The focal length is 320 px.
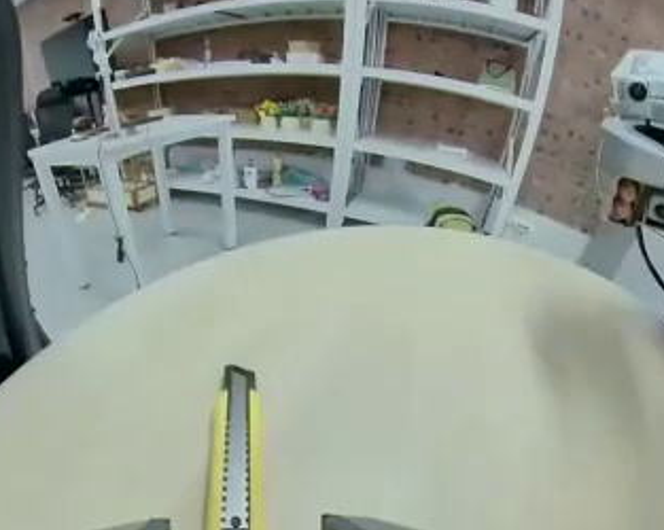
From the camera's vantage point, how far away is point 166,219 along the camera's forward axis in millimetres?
2021

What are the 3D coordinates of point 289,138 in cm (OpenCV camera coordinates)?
(-25.1, -84.0, 215.2)

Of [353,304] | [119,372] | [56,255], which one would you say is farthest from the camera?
[56,255]

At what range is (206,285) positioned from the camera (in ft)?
0.92

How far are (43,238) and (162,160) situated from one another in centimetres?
126.3

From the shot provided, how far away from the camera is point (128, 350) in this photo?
0.627ft

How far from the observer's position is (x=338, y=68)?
184.8cm

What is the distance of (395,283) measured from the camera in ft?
1.08

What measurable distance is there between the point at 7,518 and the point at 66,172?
13.087 ft

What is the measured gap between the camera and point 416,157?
1.99m

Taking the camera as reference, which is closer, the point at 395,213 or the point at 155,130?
the point at 155,130

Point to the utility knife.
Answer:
(232, 518)

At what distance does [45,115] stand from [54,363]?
381.1 cm

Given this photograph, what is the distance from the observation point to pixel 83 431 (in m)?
0.13

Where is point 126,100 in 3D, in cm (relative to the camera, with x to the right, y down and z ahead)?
(-191.5, -179.7, 279.8)

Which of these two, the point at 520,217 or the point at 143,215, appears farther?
the point at 143,215

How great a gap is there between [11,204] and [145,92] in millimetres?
3436

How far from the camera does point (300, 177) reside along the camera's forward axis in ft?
8.14
